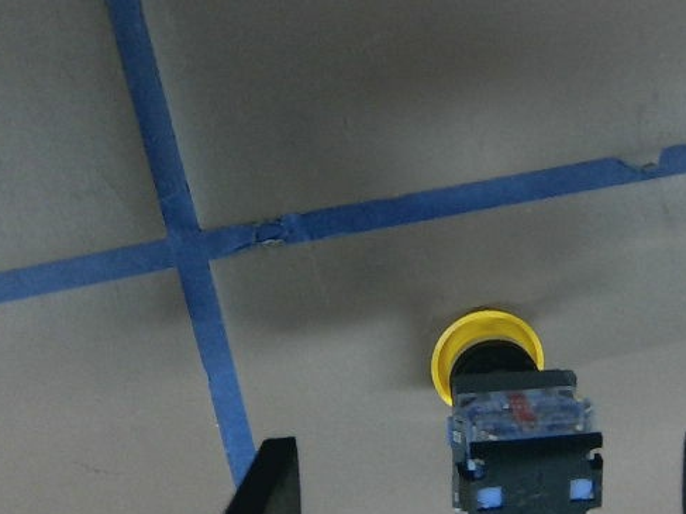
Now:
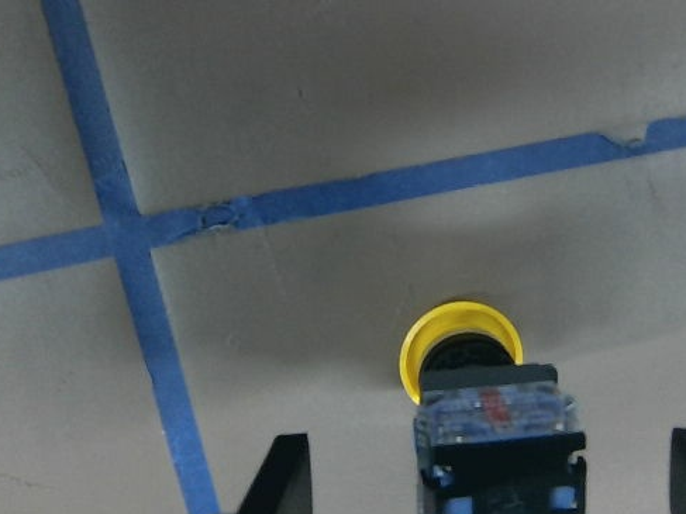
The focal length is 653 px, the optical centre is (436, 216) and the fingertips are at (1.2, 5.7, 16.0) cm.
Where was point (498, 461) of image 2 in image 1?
[525, 457]
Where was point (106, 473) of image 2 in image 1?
[165, 462]
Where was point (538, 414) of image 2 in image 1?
[560, 416]
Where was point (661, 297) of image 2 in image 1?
[672, 308]
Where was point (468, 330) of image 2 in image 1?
[494, 337]
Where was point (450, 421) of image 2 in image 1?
[482, 421]
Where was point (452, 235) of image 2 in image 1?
[481, 250]
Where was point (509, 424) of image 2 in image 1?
[534, 424]
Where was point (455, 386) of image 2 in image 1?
[485, 389]
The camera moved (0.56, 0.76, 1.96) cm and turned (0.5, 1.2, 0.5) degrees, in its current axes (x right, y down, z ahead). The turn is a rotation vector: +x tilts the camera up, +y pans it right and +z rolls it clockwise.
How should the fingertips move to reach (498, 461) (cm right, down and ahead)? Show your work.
Same point in image 1: (525, 457)
Lens distortion: small
Corrected for the turn = (525, 457) rotated by (-0.5, -1.2, -0.5) degrees = (513, 462)
Parallax in x = 513 − 498 = 15 px
Pixels from centre = 513 − 436 = 77 px
Depth = (focal length × move right − pixels from centre × move ahead) ÷ parallax = (653 × 0.56 − 77 × 1.96) ÷ 15 = (365.68 − 150.92) ÷ 15 = 214.76 ÷ 15 = 14.3 cm
Right of the camera = (x − centre x) × depth ÷ focal length = (498 − 436) × 14.3 ÷ 653 = 1.4 cm
Down from the camera = (y − centre y) × depth ÷ focal length = (461 − 216) × 14.3 ÷ 653 = 5.4 cm
Offset = (right, down, depth) − fingertips = (1.4, 5.4, 14.3) − (1.2, 5.7, 16.0) = (0.2, -0.3, -1.7) cm
Would closing now pinch that exact spot? yes
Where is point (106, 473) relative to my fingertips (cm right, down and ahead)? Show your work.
Same point in image 1: (165, 462)
Lens distortion: small
Corrected for the turn = (165, 462) rotated by (-0.5, -1.2, -0.5) degrees = (150, 473)
Parallax in x = 150 − 106 = 44 px
Pixels from centre = 150 − 436 = -286 px
Depth = (focal length × move right − pixels from centre × move ahead) ÷ parallax = (653 × 0.56 − (-286) × 1.96) ÷ 44 = (365.68 − (-560.56)) ÷ 44 = 926.24 ÷ 44 = 21.1 cm
Right of the camera = (x − centre x) × depth ÷ focal length = (106 − 436) × 21.1 ÷ 653 = -10.7 cm
Down from the camera = (y − centre y) × depth ÷ focal length = (473 − 216) × 21.1 ÷ 653 = 8.3 cm
Offset = (right, down, depth) − fingertips = (-10.7, 8.3, 21.1) − (1.2, 5.7, 16.0) = (-11.9, 2.6, 5.1) cm
Would closing now pinch that exact spot? no
